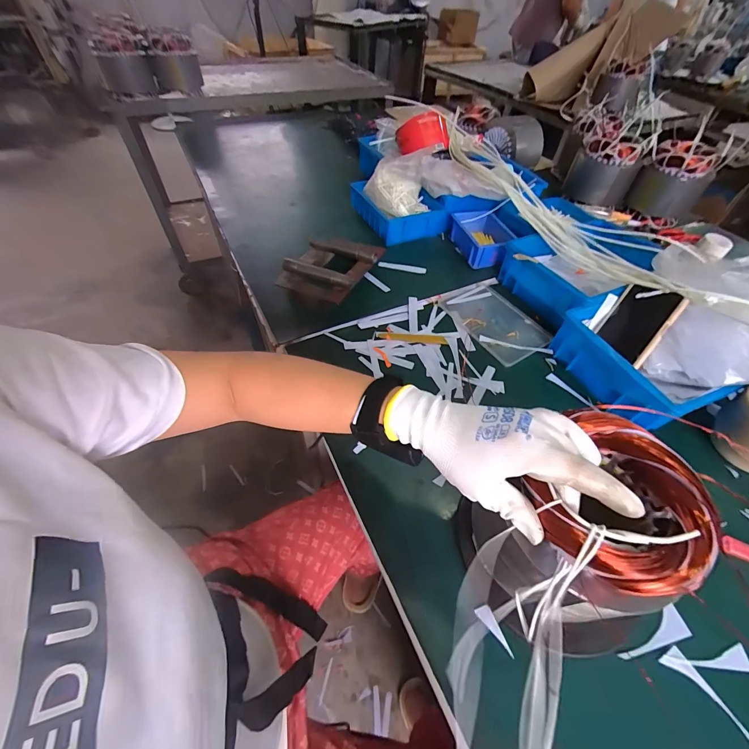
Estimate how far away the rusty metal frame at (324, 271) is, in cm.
64.4
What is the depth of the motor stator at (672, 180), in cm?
85.3
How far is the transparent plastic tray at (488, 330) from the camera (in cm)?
61.5
